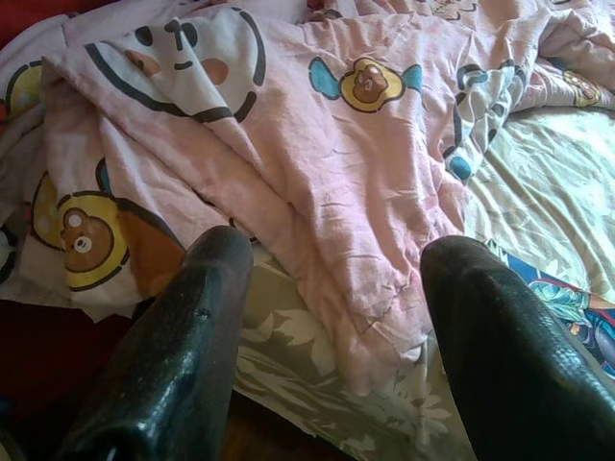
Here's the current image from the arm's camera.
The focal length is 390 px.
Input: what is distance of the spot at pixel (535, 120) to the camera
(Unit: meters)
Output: 0.566 meters
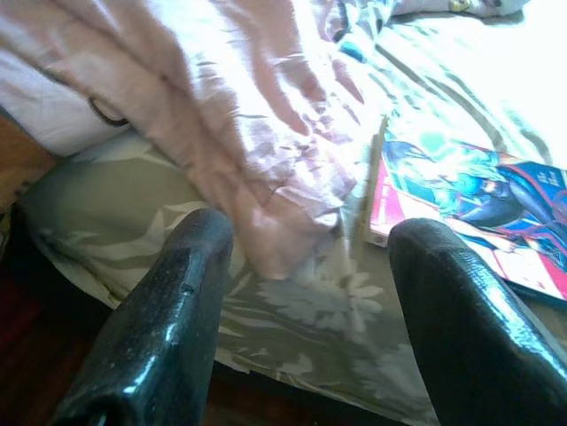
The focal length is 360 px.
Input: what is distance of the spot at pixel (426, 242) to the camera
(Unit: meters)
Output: 0.083 meters
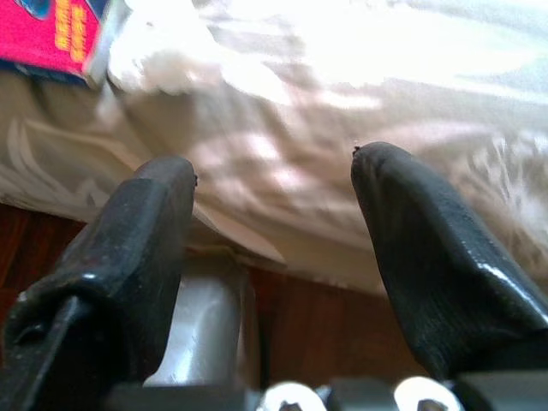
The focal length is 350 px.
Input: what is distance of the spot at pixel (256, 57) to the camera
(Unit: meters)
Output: 0.181 meters
